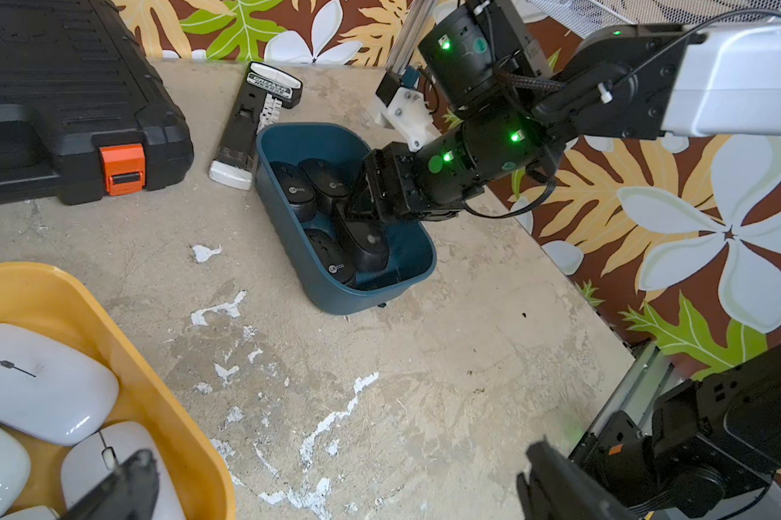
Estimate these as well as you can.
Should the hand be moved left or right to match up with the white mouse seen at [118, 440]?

left

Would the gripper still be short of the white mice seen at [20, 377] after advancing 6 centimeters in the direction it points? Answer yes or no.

yes

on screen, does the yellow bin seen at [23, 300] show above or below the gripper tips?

above

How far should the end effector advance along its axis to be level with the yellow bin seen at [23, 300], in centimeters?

17.6

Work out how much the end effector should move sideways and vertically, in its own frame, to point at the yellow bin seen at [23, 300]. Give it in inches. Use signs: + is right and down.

-9.6, 2.7

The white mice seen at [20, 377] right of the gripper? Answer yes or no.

no

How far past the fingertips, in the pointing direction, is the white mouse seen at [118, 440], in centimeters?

12.1

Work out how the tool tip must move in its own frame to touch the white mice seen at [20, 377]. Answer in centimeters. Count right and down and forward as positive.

-22.5, 9.9, 13.3

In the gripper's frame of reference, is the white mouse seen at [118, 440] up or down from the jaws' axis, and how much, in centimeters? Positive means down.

14.2

